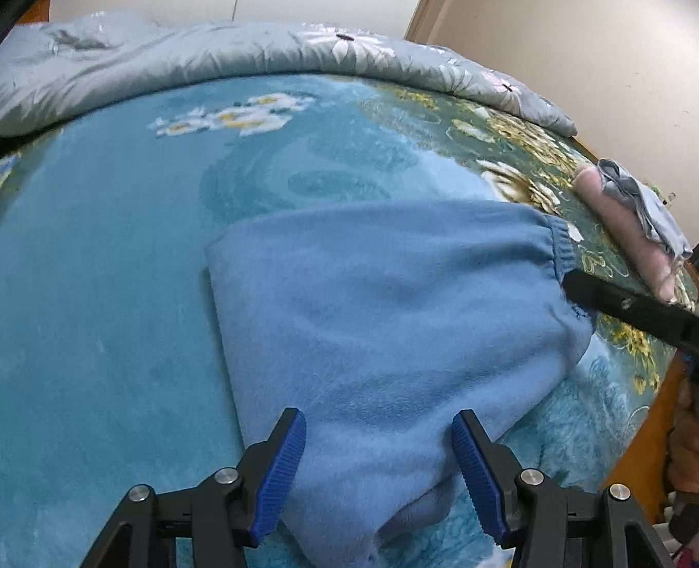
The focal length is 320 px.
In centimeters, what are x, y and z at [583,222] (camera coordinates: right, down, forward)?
(33.7, -10.5, 36.4)

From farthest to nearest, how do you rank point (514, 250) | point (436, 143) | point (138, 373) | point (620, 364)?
point (436, 143) > point (620, 364) > point (514, 250) > point (138, 373)

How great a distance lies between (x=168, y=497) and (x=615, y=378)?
323 millimetres

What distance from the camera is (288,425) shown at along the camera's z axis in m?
0.098

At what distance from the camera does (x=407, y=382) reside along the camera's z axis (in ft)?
0.409

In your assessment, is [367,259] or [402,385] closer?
[402,385]

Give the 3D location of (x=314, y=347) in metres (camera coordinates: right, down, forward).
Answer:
(-0.015, 0.027, 0.133)

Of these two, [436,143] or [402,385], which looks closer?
[402,385]

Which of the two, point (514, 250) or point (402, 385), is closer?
point (402, 385)

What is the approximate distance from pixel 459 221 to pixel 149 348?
0.645 ft

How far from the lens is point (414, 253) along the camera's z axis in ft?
0.555

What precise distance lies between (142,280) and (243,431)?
121mm

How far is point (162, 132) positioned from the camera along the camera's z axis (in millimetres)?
308

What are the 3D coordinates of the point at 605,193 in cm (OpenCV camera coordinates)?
(39.1, -16.2, 36.1)

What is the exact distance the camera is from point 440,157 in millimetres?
357

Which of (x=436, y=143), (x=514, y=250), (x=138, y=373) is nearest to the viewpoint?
(x=138, y=373)

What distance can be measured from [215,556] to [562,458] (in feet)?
0.671

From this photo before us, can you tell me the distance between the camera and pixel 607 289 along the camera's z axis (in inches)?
4.90

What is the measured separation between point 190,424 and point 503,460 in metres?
0.133

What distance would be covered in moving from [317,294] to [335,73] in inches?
23.29

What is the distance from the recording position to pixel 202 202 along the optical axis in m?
0.228

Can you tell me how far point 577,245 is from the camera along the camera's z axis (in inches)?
12.15

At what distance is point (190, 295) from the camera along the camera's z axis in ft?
0.561
